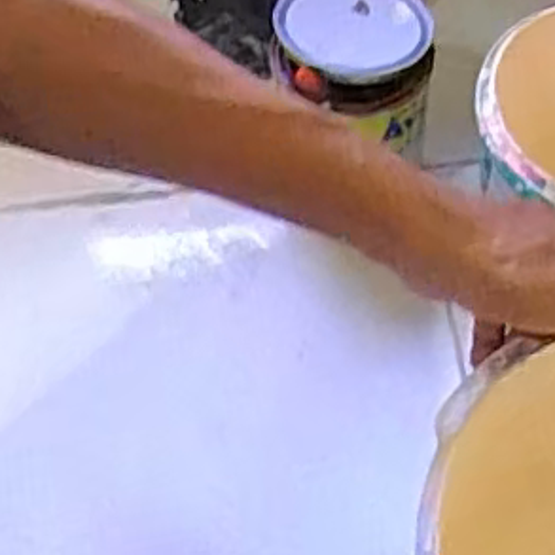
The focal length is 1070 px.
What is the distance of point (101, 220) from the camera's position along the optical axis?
75.6cm

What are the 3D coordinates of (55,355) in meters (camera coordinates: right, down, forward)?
(-0.142, 0.049, 0.711)

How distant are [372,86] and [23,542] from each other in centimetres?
33.7

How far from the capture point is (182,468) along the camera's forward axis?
66.6cm

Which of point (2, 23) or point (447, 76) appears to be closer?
point (2, 23)

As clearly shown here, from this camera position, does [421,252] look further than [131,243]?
No

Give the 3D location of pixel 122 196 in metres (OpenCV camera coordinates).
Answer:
(-0.109, -0.058, 0.758)

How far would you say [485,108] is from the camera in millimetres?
608

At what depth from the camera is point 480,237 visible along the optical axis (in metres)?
0.424

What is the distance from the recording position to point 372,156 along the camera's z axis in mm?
413

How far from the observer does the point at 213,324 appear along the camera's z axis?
0.709 m

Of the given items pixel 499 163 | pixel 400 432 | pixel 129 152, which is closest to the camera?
pixel 129 152

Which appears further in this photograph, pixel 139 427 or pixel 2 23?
pixel 139 427

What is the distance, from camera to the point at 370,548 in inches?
24.81

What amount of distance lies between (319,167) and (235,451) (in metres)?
0.302

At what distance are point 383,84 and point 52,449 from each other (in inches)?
11.91

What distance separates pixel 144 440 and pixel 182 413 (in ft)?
0.090

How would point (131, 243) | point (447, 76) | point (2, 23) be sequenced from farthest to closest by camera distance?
point (447, 76)
point (131, 243)
point (2, 23)

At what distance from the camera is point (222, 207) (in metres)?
0.744

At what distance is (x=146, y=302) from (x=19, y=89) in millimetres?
358

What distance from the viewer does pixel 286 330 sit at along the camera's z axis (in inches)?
27.52

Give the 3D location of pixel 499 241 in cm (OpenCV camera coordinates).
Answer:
(9.0, -1.5, 42.8)

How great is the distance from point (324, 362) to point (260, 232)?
10.6 centimetres
